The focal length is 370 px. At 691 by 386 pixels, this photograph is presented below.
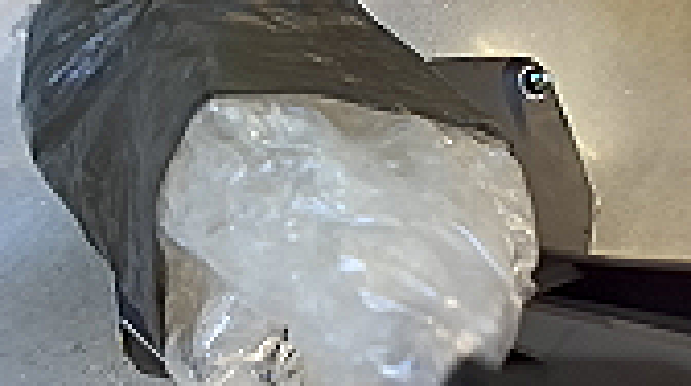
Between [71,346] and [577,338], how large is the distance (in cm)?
74.2

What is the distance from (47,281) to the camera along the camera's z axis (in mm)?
613

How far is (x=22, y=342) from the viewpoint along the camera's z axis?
592 millimetres

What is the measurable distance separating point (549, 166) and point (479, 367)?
50.7 centimetres

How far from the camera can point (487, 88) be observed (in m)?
0.56

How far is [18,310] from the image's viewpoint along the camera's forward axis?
592mm

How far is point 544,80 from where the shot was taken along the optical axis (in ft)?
1.90

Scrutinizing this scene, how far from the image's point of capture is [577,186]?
1.873 ft

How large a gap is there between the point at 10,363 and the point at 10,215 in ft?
0.76

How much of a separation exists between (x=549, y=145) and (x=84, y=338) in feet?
2.69

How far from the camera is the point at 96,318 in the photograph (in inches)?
25.03

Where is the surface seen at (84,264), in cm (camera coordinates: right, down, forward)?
(-44.1, 12.2, 62.9)

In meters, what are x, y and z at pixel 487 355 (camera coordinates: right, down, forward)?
(0.054, 0.061, 0.141)

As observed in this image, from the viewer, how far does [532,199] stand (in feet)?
1.71

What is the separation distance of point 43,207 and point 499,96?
747mm

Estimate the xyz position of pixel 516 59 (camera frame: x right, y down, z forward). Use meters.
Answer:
(0.261, -0.205, 0.570)

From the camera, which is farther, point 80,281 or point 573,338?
point 80,281

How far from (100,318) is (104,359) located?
72 mm

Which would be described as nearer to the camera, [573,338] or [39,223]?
[573,338]

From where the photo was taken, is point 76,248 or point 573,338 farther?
point 76,248

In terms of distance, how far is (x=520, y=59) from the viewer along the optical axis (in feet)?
1.87
